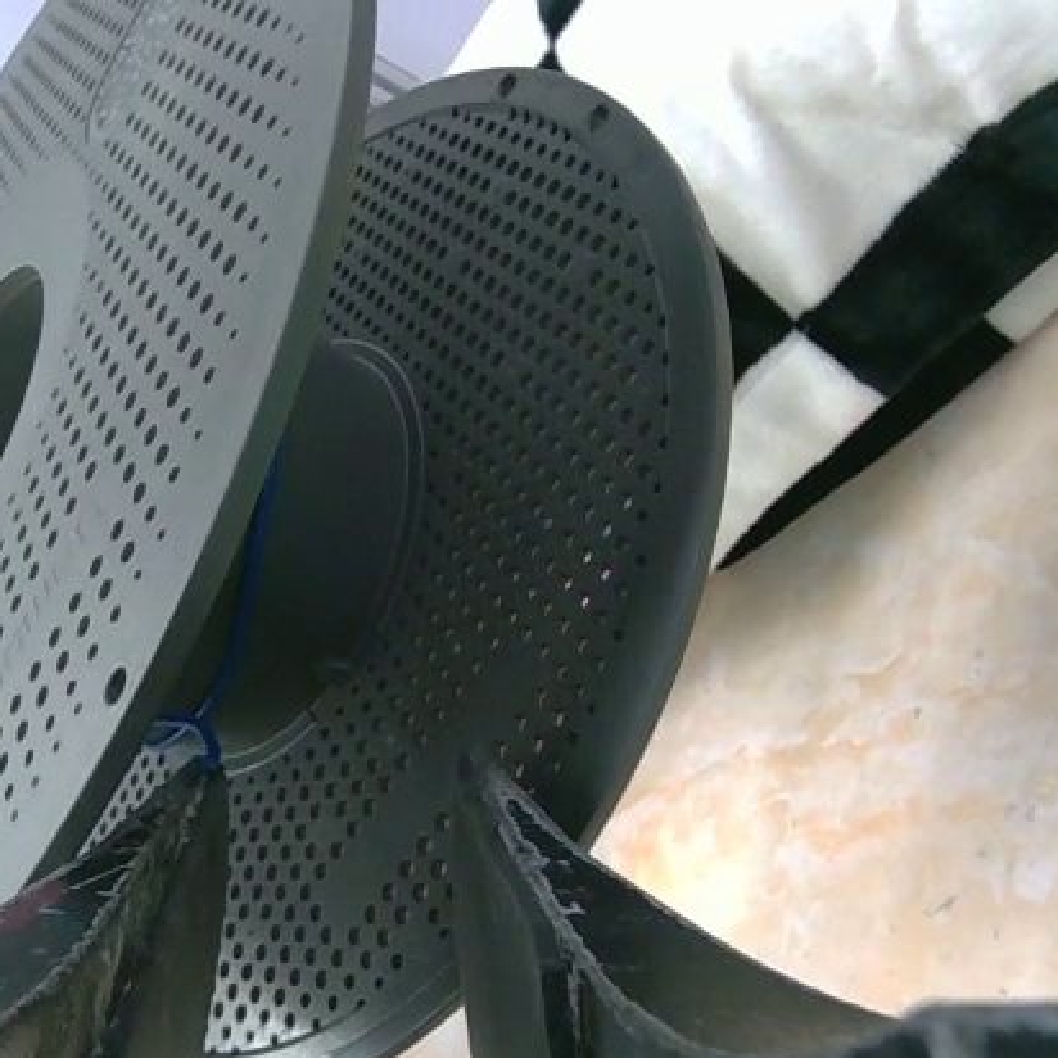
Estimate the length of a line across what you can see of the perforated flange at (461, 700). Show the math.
Real size ≈ 15.7 cm
Edge pixels: (385, 1057), (592, 90)
Size in pixels = √((592 − 385)² + (1057 − 90)²) = 989 px
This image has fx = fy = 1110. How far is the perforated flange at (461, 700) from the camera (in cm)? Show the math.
Depth = focal length × real size ÷ size in pixels = 1110 × 15.7 ÷ 989 = 17.6 cm
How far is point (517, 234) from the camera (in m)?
0.188
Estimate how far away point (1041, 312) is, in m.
0.390
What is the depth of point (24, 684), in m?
0.136
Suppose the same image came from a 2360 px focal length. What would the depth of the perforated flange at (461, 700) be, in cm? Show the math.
Depth = focal length × real size ÷ size in pixels = 2360 × 15.7 ÷ 989 = 37.5 cm
